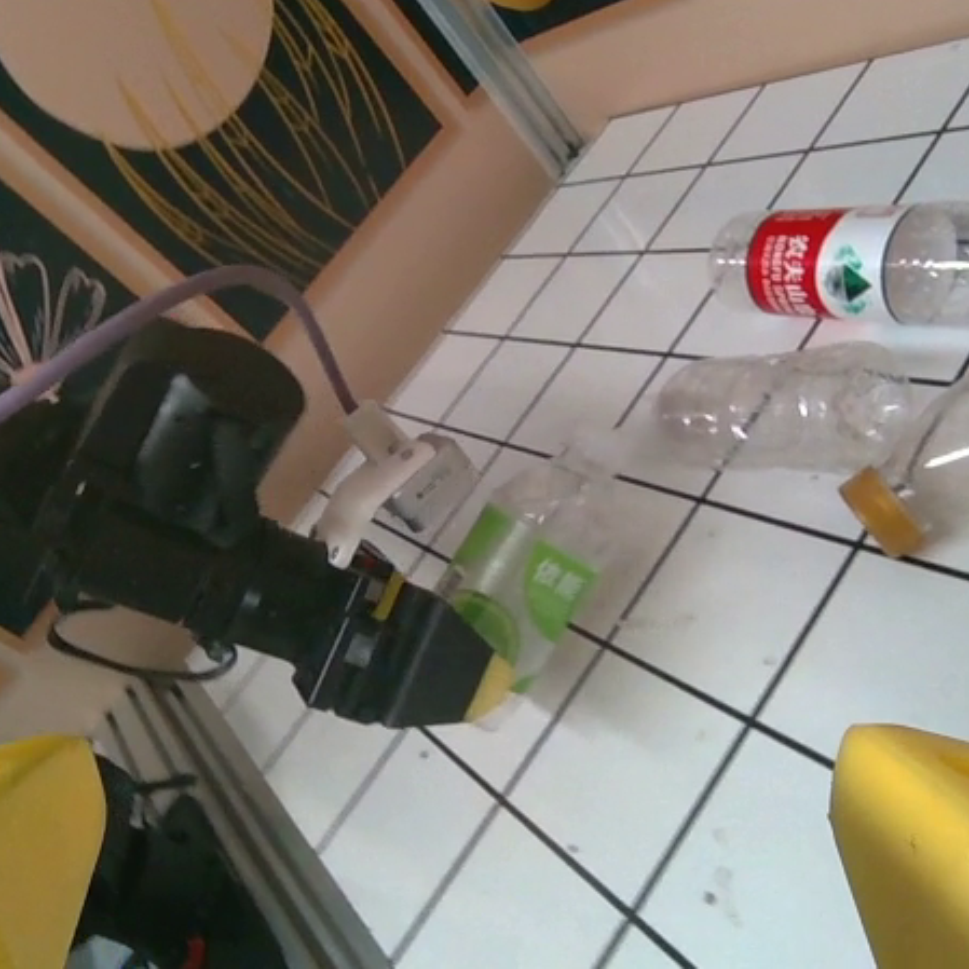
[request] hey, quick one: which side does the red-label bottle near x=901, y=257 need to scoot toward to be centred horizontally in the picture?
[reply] Left.
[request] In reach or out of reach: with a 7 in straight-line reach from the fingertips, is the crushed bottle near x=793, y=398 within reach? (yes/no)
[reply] No.
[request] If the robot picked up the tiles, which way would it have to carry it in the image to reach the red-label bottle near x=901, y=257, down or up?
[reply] Up.
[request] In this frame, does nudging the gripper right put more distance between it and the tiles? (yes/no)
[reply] No.
